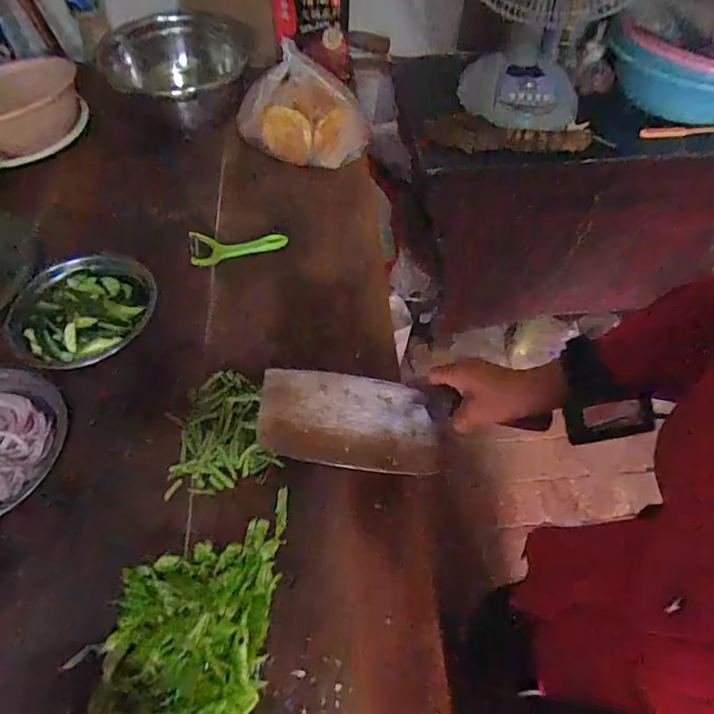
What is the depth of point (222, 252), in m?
0.756
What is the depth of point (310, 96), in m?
0.821
